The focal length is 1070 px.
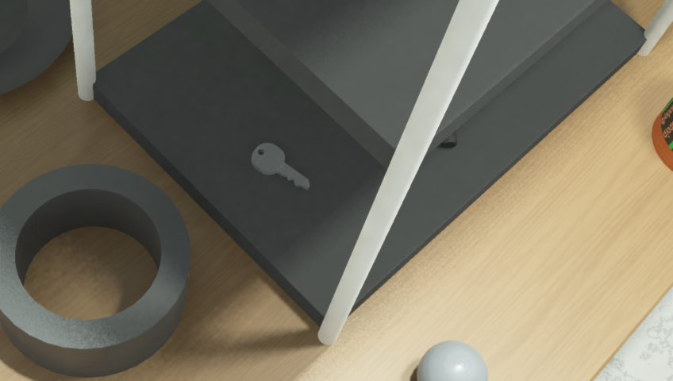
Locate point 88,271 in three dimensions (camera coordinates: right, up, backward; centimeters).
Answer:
(-14.2, -4.6, -61.5)

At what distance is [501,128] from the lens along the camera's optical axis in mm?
687

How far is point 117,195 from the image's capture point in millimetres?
590

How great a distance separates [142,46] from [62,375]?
0.694ft

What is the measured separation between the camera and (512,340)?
2.094 ft

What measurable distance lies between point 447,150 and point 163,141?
0.175 metres

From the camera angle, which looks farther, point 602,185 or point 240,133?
point 602,185

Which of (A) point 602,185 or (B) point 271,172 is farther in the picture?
(A) point 602,185

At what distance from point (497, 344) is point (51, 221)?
26.8 cm

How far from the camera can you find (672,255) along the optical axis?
0.683m

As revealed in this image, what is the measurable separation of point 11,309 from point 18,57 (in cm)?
18.4

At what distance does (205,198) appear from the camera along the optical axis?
2.069ft

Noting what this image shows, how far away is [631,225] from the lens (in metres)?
0.689

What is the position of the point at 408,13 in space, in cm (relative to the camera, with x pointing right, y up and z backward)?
(3.2, 7.8, -47.2)

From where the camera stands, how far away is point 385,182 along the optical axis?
451 mm

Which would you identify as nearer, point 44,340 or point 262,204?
point 44,340

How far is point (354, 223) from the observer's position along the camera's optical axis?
2.093 feet

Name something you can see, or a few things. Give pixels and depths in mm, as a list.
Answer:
- key [276, 164]: 644 mm
